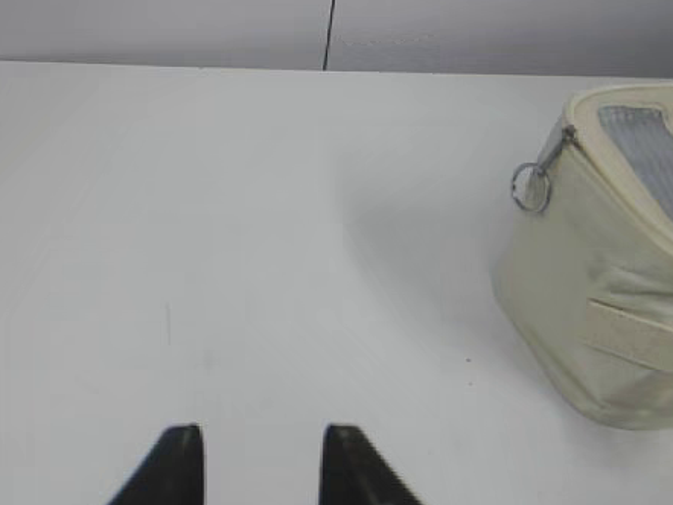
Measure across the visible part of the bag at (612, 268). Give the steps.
True span ≈ 19.5 cm
Edges: (612, 88), (612, 425)
Apparent span = 425 − 88 = 337 px
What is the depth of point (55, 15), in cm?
70.0
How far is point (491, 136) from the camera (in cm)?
66.3
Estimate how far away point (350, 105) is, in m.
0.686
